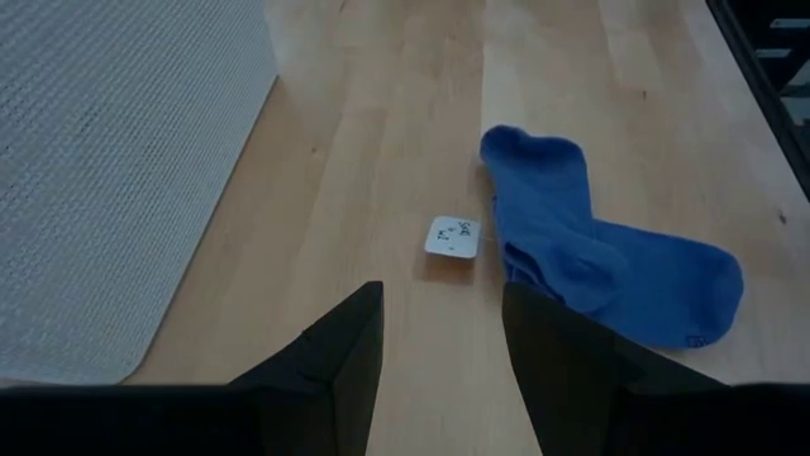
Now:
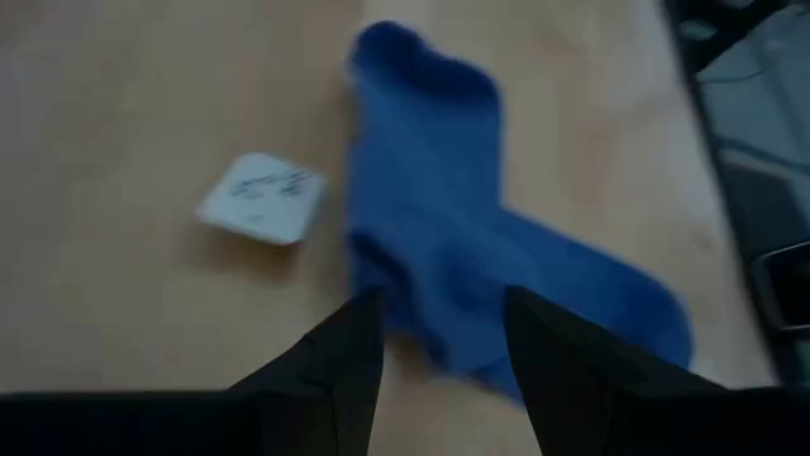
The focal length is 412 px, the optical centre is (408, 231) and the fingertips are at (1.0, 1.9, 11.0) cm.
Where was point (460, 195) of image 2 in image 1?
[564, 217]
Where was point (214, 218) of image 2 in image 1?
[431, 251]
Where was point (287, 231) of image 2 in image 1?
[469, 252]
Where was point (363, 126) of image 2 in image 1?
[497, 188]
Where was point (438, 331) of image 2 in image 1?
[559, 293]
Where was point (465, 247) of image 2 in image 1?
[571, 247]
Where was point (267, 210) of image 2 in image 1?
[456, 244]
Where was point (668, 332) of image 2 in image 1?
[725, 280]
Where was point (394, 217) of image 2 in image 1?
[525, 236]
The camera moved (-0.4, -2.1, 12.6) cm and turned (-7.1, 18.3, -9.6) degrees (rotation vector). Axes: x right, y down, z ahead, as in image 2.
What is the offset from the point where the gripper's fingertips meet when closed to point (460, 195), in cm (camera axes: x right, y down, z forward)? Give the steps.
Same point in image 1: (564, 217)
Lens distortion: small, but there's too little parallax to triangulate reliably
Depth by eye ~ 18.3 cm
Right of the camera = (x - centre x) * depth / focal length = (460 - 408) * 18.3 / 412 = 2.3 cm
Down from the camera = (y - centre y) * depth / focal length = (195 - 231) * 18.3 / 412 = -1.6 cm
From the fingertips = (right, down, depth) - fingertips = (2.3, -1.6, 18.3) - (1.0, 1.9, 11.0) = (1.3, -3.5, 7.3) cm
If I closed now, would that point be between the fingertips? no
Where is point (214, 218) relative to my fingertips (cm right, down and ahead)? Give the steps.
Same point in image 1: (431, 251)
Lens distortion: small
Without the rotation = (431, 251) rotated by (7.1, -18.3, 9.6) degrees = (298, 192)
Shift in x = 298 - 214 = 84 px
Pixels from centre = 298 - 408 = -110 px
Depth = (focal length * move right - pixels from centre * move ahead) / shift = (412 * (-0.4) - (-110) * 12.6) / 84 = (-164.8 - (-1386)) / 84 = 1221.2 / 84 = 14.5 cm
Right of the camera = (x - centre x) * depth / focal length = (214 - 408) * 14.5 / 412 = -6.8 cm
Down from the camera = (y - centre y) * depth / focal length = (218 - 231) * 14.5 / 412 = -0.5 cm
From the fingertips = (right, down, depth) - fingertips = (-6.8, -0.5, 14.5) - (1.0, 1.9, 11.0) = (-7.8, -2.4, 3.5) cm
If I closed now, would that point be between the fingertips? no
